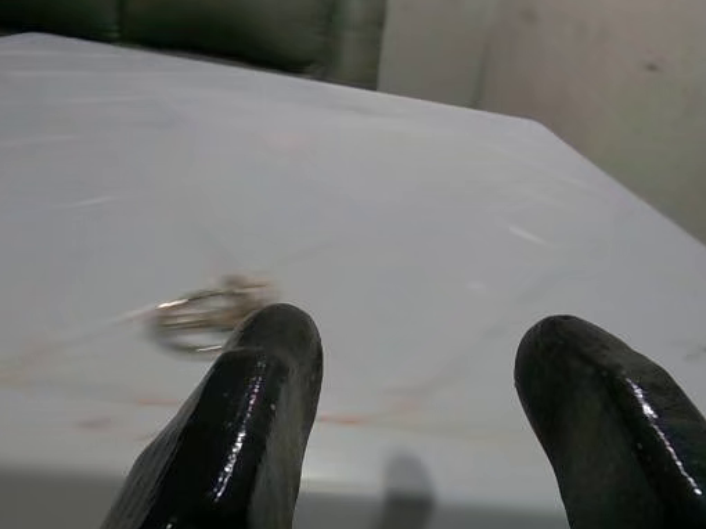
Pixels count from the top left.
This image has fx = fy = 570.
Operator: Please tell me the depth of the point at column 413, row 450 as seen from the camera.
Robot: About 19.1 centimeters.
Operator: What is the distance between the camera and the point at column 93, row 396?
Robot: About 19.4 centimeters.
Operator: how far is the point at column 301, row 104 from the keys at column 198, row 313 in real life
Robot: About 53.2 centimeters.
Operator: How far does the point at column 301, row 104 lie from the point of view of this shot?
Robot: About 72.7 centimeters.
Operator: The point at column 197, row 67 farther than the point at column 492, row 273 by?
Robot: About 46.2 centimeters.
